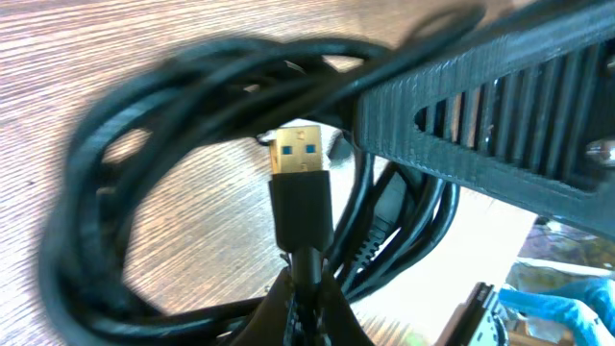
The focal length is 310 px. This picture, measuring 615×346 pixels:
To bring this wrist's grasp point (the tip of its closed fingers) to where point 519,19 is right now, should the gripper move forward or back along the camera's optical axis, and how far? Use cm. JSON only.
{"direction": "back", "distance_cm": 1.8}

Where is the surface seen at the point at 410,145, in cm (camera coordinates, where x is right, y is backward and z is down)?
(2.8, -8.4, -0.8)

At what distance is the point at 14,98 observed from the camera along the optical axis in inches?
6.77

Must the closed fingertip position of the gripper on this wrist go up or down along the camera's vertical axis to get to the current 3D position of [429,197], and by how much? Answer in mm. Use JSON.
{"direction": "up", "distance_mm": 25}

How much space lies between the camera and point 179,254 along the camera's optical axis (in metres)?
0.222

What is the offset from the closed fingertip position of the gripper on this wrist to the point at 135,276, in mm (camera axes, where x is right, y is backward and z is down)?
(-113, -110, 34)

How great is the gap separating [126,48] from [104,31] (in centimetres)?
1.5

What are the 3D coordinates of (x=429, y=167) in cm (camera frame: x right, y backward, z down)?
(3.3, -8.5, -0.2)

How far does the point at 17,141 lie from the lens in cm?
17.2

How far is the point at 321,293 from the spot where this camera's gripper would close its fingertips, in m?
0.021

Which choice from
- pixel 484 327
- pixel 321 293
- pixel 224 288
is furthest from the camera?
pixel 484 327

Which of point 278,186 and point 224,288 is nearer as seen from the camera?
point 278,186

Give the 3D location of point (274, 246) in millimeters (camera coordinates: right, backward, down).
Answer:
(-29, -270, 63)

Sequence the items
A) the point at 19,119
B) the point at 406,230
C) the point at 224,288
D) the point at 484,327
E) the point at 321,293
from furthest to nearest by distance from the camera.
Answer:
the point at 484,327 > the point at 224,288 > the point at 19,119 > the point at 406,230 > the point at 321,293

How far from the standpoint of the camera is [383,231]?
11.3 cm

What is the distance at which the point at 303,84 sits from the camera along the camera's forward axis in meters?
0.090

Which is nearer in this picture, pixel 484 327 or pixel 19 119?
pixel 19 119

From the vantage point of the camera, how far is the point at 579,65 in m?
0.078

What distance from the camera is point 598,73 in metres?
0.077

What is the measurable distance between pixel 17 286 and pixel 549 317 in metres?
1.762

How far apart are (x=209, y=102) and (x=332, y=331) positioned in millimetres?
68

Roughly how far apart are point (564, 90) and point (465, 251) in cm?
45.3

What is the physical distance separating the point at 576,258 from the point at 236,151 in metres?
2.644

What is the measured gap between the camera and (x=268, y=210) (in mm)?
268

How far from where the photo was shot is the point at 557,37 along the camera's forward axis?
73 mm

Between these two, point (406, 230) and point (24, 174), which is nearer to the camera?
point (406, 230)

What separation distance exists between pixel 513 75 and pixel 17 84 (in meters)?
0.236
